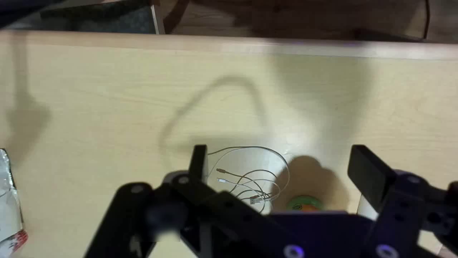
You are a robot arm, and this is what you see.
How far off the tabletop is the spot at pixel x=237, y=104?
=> ~0.0 cm
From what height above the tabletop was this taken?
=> ~53.4 cm
